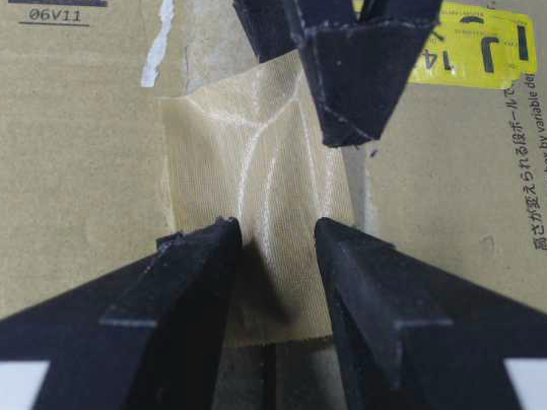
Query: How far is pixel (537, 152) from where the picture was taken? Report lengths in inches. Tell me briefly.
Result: It's roughly 7.7 inches from the lens.
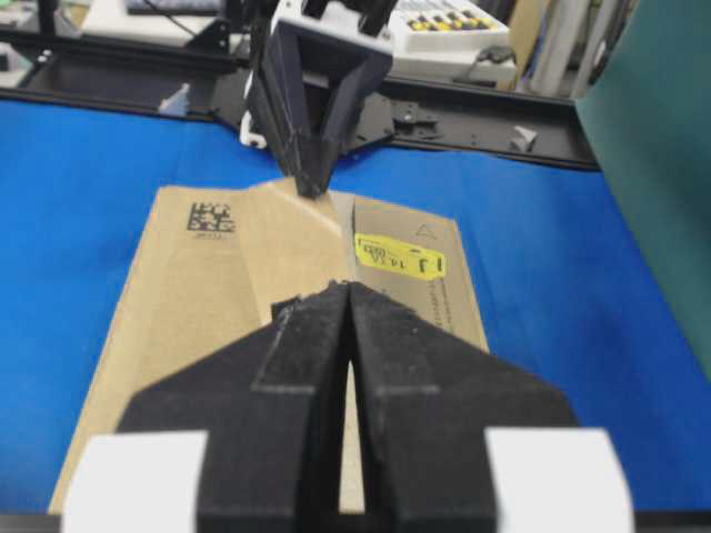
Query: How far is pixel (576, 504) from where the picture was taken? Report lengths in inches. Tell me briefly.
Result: It's roughly 3.1 inches from the lens.
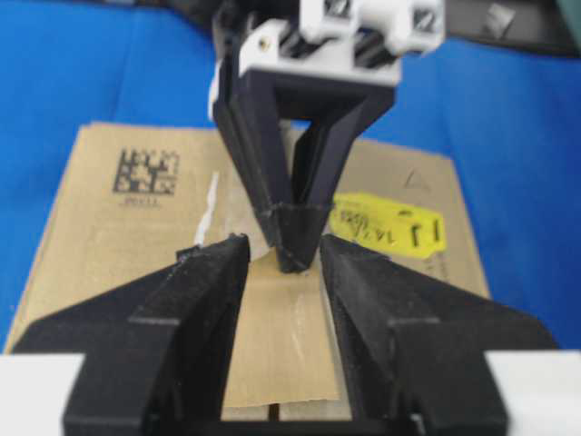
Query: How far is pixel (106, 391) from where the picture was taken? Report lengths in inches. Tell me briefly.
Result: It's roughly 3.1 inches from the lens.
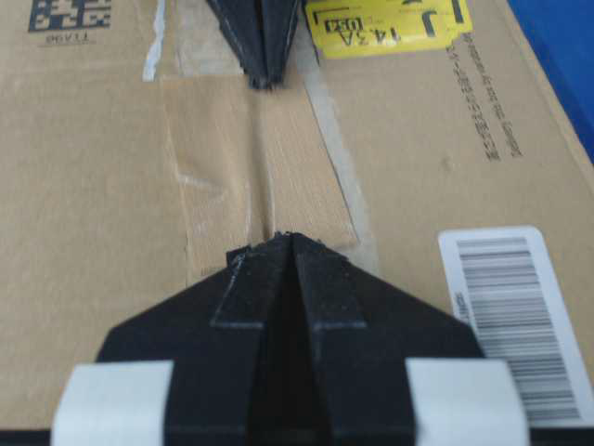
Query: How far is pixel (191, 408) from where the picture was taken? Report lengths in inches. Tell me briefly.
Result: It's roughly 3.1 inches from the lens.
